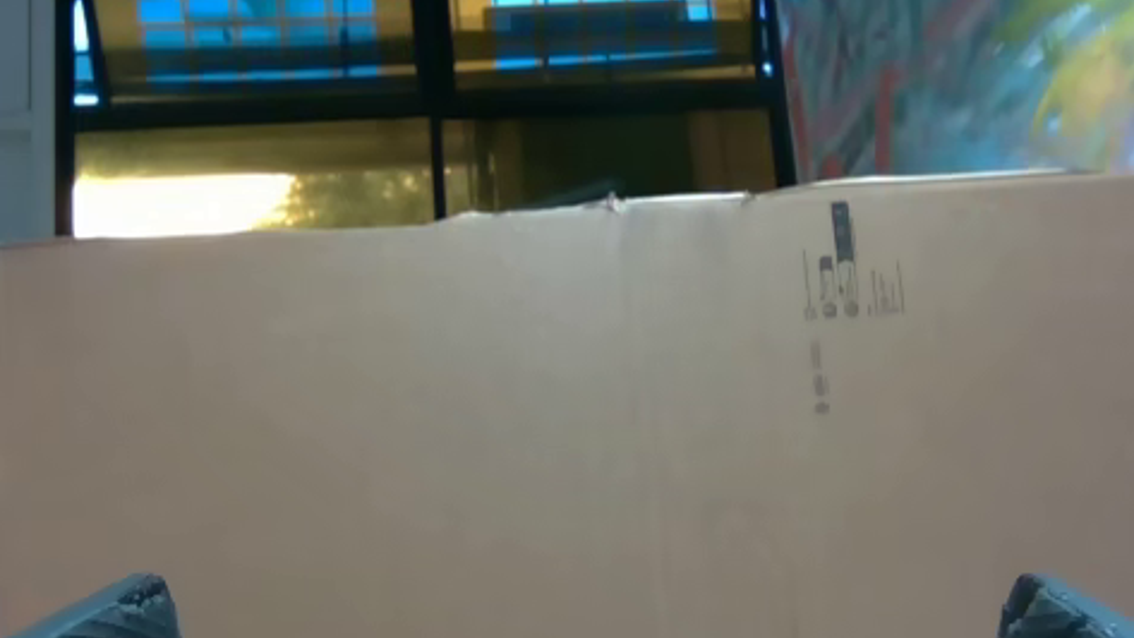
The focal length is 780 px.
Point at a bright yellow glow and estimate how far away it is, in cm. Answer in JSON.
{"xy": [145, 205], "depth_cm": 256.5}
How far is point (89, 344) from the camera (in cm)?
80.5
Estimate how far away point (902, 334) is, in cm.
82.4
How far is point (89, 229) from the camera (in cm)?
254.1
